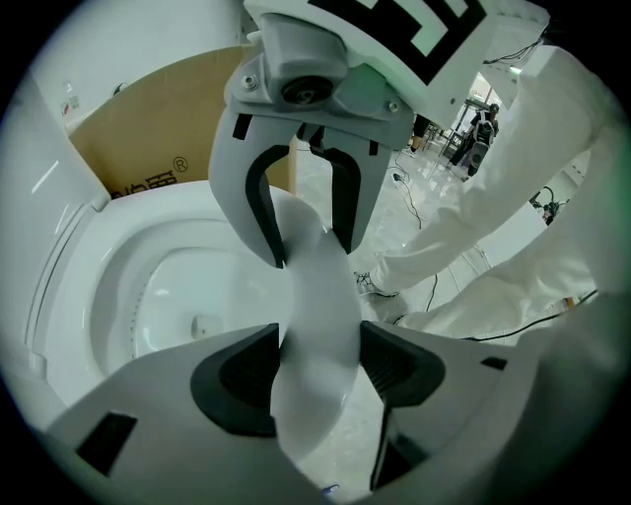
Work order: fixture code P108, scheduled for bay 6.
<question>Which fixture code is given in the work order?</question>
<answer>The fixture code in the work order is P108.</answer>
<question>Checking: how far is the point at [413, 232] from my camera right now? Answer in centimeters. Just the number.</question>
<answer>88.2</answer>
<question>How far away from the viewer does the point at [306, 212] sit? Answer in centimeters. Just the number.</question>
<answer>14.6</answer>
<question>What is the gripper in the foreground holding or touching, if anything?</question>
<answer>A smooth, curved white piece, likely the toilet seat</answer>
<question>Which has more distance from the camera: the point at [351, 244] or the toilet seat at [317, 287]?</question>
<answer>point at [351, 244]</answer>
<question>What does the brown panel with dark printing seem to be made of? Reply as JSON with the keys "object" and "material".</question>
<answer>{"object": "brown panel", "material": "cardboard"}</answer>
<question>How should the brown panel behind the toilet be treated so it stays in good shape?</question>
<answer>Keep it dry and avoid bending it.</answer>
